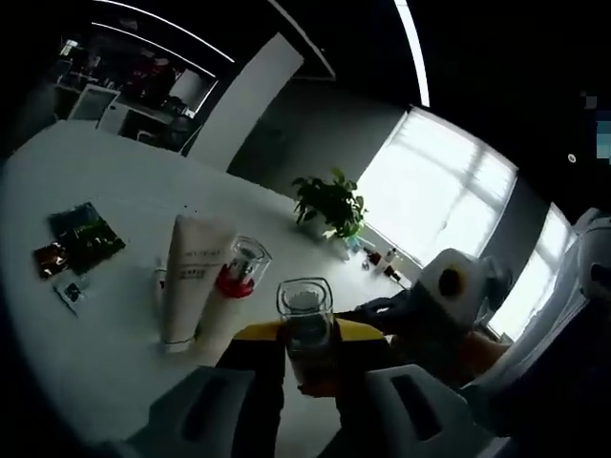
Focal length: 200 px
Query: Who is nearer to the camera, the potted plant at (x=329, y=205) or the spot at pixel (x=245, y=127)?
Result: The potted plant at (x=329, y=205)
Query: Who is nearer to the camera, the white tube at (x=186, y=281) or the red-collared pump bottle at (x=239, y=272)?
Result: The white tube
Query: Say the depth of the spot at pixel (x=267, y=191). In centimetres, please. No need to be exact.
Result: Around 138 centimetres
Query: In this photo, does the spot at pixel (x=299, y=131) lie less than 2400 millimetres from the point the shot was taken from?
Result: No
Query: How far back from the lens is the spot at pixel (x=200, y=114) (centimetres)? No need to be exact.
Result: Around 235 centimetres
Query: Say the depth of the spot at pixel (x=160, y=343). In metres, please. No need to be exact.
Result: Around 0.17 metres
